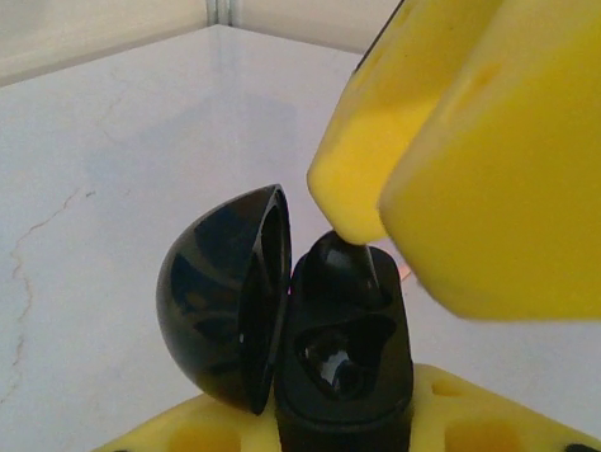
### what is distance of the black case at <340, 415> to the camera
A) 11.8cm
B) 21.4cm
C) 6.5cm
C) 6.5cm

### Estimate the true distance between the black case at <340, 415> and point <269, 315>.
1.9cm

### Point <13, 372> is how far from point <48, 92>?
A) 131.2cm
B) 35.2cm
C) 68.0cm
D) 253.3cm
B) 35.2cm

### Need the closer of point <29, 424> and point <45, 207> to the camera.
A) point <45, 207>
B) point <29, 424>
B) point <29, 424>

### Point <48, 92> and point <269, 315>: which is further from the camera?
A) point <269, 315>
B) point <48, 92>
B) point <48, 92>

### Does point <13, 372> lie beyond 30cm of the camera?
A) No
B) Yes
A) No

